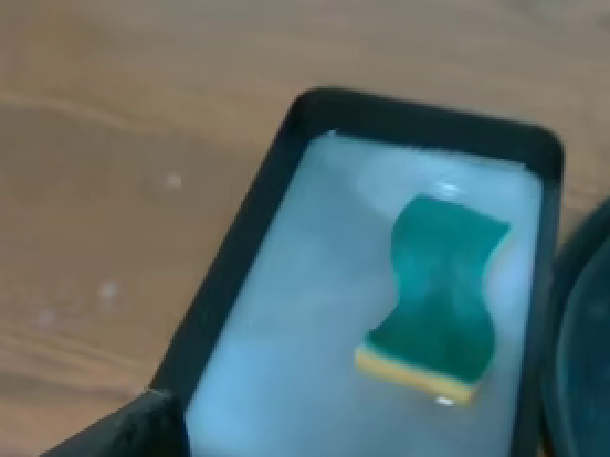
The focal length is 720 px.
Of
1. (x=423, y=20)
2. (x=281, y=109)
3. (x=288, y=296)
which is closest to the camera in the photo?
(x=288, y=296)

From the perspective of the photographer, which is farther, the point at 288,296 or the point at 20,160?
the point at 20,160

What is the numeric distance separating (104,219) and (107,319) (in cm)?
7.5

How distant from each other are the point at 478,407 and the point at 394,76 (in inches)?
11.18

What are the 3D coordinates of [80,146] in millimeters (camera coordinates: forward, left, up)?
(536, 149, 57)

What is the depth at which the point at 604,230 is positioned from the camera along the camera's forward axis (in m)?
0.44

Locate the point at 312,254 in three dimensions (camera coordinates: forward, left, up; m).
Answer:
(0.459, -0.007, -0.016)

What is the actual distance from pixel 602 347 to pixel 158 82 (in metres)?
0.38

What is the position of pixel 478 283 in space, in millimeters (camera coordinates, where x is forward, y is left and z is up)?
(408, -100, -32)

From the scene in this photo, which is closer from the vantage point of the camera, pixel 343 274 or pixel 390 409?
pixel 390 409

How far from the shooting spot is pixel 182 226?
48.5cm

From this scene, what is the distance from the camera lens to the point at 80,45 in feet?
2.00

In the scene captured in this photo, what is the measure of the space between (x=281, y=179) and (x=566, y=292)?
197mm

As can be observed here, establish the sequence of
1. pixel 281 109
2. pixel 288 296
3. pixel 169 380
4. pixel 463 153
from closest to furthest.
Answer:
pixel 169 380
pixel 288 296
pixel 463 153
pixel 281 109

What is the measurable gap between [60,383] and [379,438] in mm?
172

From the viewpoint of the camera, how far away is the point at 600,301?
42.0 centimetres

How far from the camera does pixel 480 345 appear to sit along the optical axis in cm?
38.3

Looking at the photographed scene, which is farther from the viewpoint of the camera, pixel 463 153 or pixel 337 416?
pixel 463 153

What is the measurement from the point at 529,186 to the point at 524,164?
0.056 ft

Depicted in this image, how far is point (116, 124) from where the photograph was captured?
547mm

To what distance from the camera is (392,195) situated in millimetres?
485

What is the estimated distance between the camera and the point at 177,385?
391 mm

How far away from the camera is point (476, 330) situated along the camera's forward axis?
0.39 m
